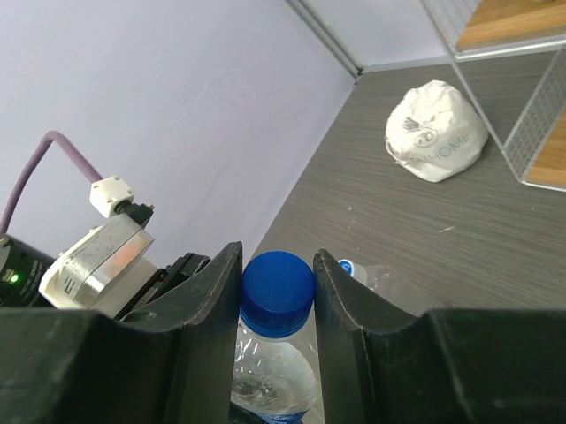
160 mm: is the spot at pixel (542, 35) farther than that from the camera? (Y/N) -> Y
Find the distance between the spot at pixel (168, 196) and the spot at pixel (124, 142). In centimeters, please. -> 14.9 cm
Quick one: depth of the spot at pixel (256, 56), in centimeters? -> 81.1 cm
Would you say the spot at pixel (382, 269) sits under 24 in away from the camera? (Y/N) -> Y
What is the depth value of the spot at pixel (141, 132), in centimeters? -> 73.4 cm
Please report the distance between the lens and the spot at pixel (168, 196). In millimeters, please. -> 796 mm
